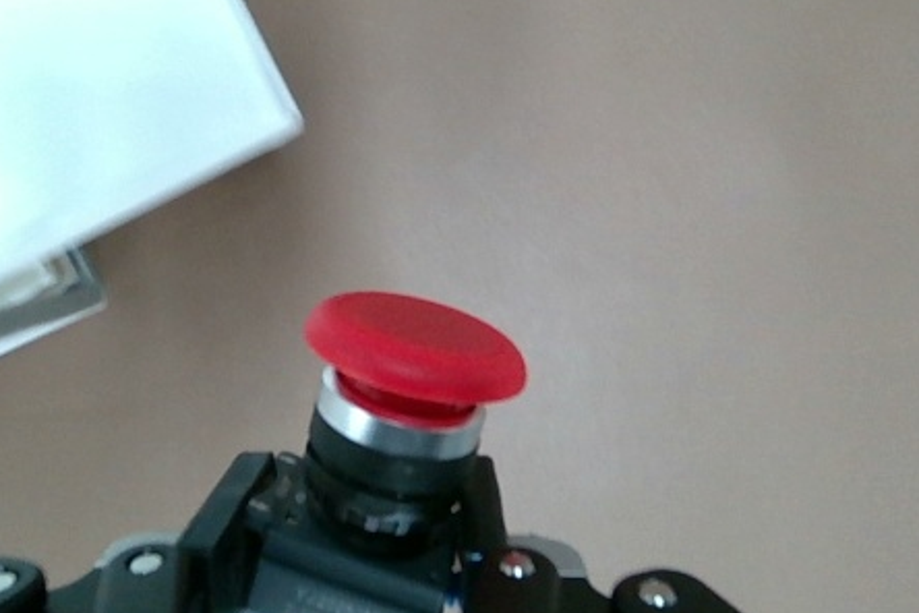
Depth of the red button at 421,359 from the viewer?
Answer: 131 mm.
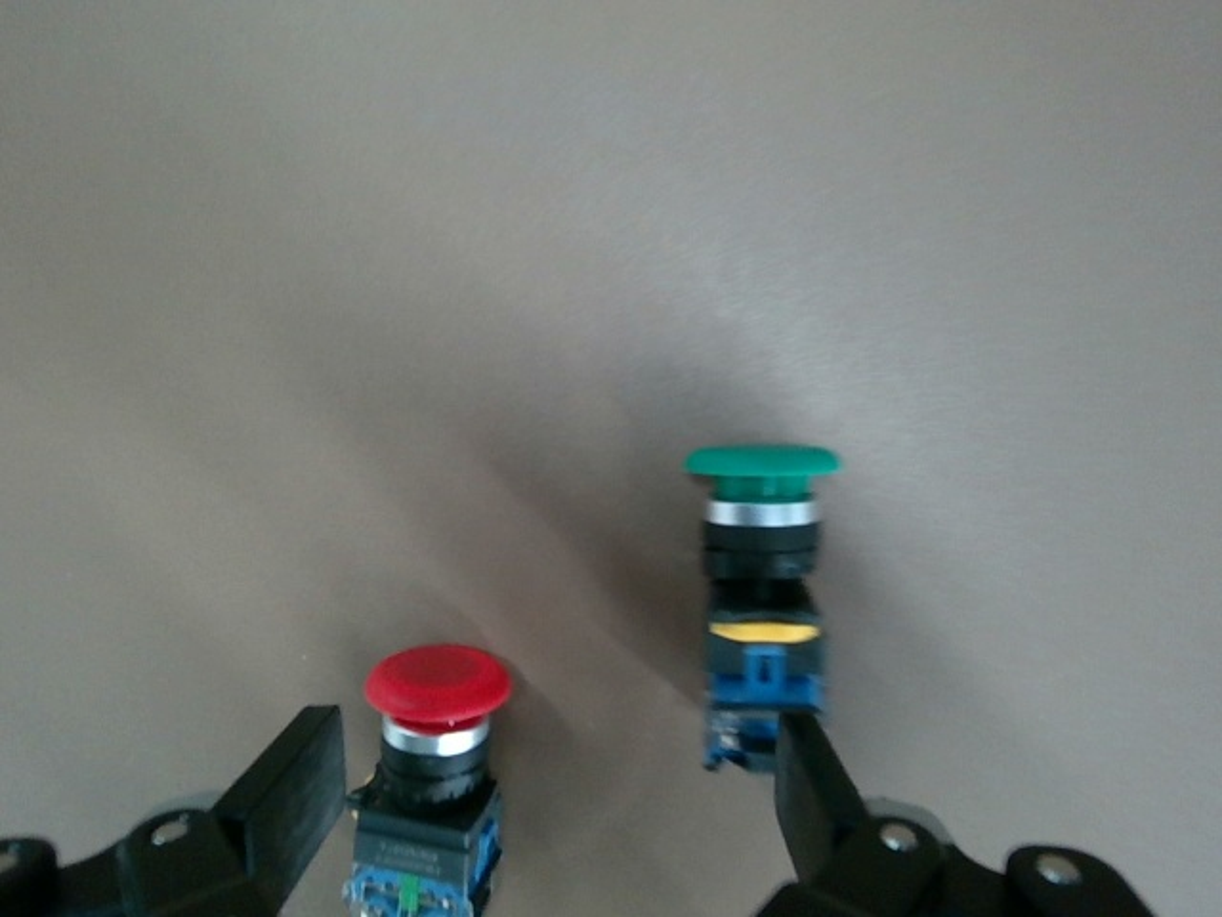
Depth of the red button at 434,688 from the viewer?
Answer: 194 mm.
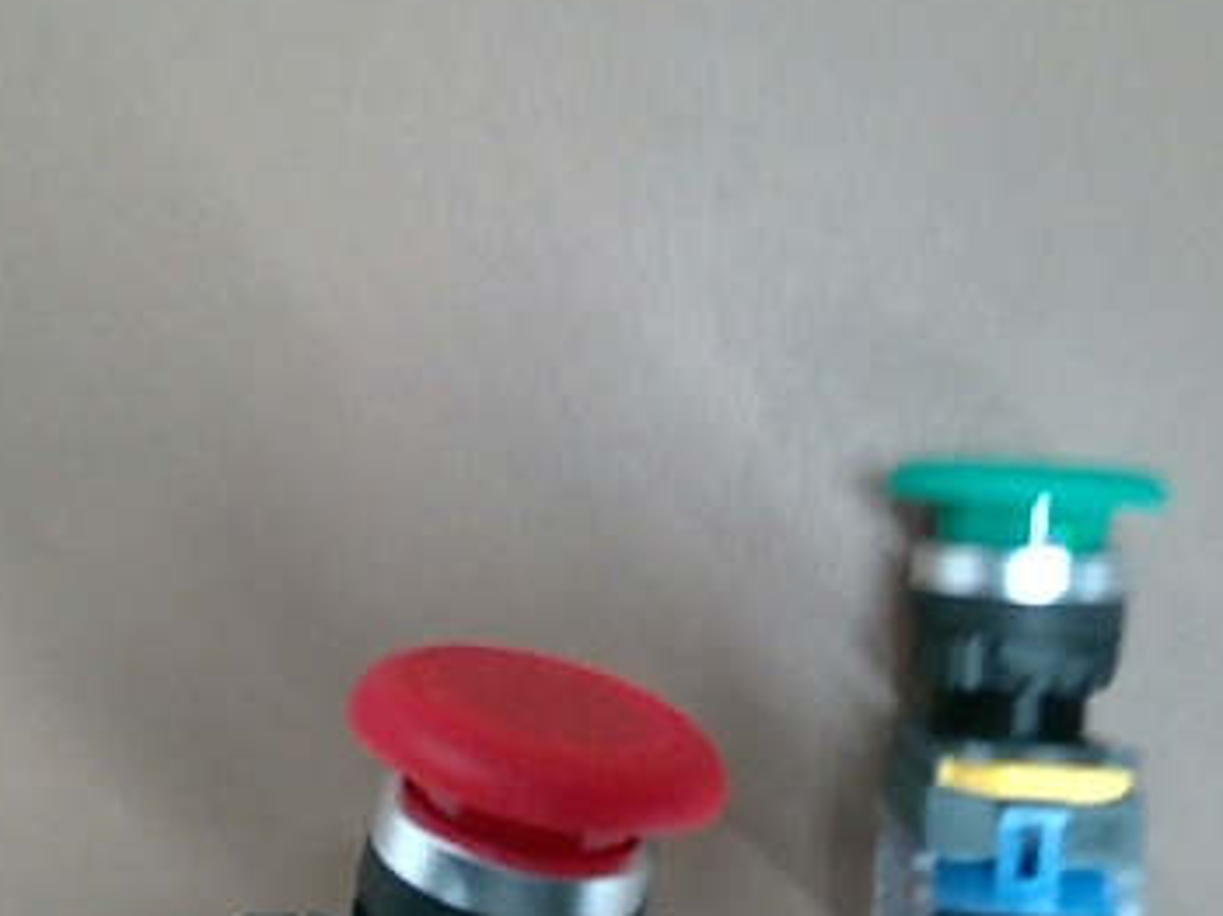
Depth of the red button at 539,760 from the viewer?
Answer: 131 mm.
